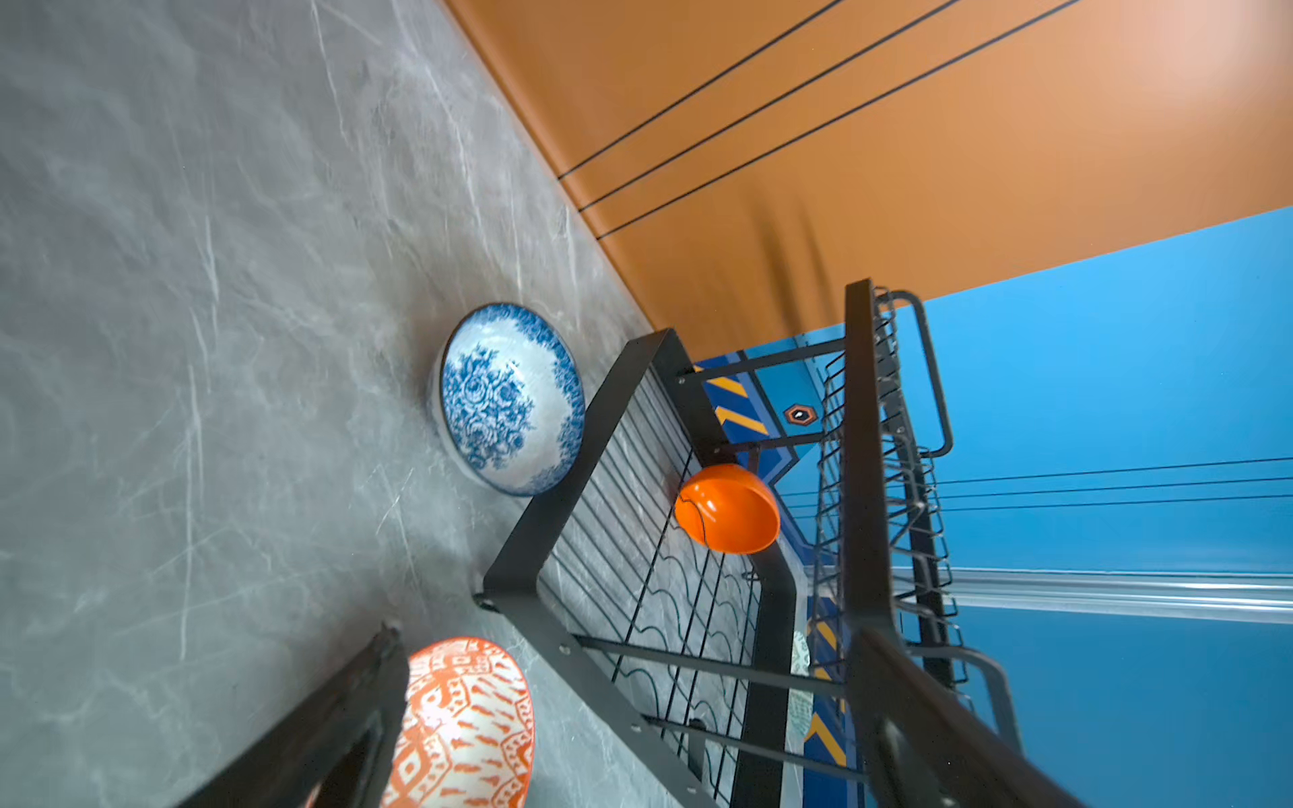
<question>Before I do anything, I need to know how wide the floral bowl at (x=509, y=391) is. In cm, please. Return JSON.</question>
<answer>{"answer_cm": 9.8}</answer>
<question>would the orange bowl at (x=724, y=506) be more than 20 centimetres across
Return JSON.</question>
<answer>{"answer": false}</answer>
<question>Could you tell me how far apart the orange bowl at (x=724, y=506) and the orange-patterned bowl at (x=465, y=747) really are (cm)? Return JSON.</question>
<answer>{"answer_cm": 32.6}</answer>
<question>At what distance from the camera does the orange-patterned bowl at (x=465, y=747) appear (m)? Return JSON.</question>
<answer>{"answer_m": 0.264}</answer>
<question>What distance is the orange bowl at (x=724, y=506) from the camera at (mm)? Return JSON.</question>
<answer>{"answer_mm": 508}</answer>
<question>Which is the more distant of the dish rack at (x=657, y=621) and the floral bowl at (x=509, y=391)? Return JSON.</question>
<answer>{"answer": "dish rack"}</answer>
